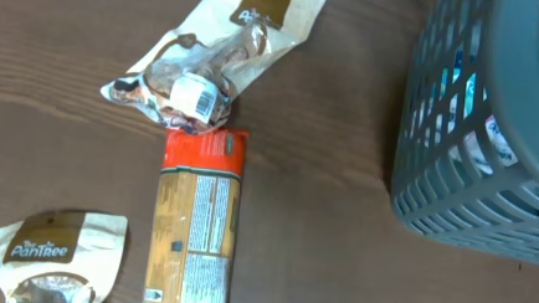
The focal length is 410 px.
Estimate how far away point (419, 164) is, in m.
0.303
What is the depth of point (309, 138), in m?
0.440
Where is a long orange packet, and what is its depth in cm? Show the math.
Location: (194, 230)
Endpoints: (147, 271), (227, 280)
Span in the image = √((227 − 147)² + (280 − 271)²) = 81 px
Physical span ≈ 7.9 cm
Distance from the camera = focal length × physical span / span in the image = 410 × 7.9 / 81 = 40.0 cm
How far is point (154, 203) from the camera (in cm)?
43.6
